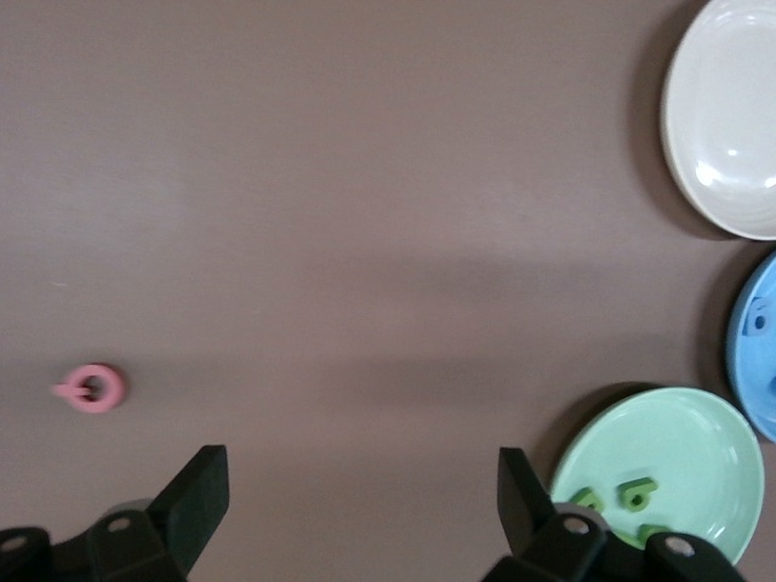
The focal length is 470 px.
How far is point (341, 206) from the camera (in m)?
0.330
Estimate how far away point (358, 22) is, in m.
0.318
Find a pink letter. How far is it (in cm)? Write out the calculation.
Pixel: (89, 389)
Edge pixels: (74, 407), (113, 367)
Size in the image = √((113 − 74)² + (407 − 367)²) = 56 px
Physical size ≈ 3.6 cm
Depth = focal length × physical size ÷ size in the image = 470 × 3.6 ÷ 56 = 30.2 cm
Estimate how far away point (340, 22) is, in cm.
31.6
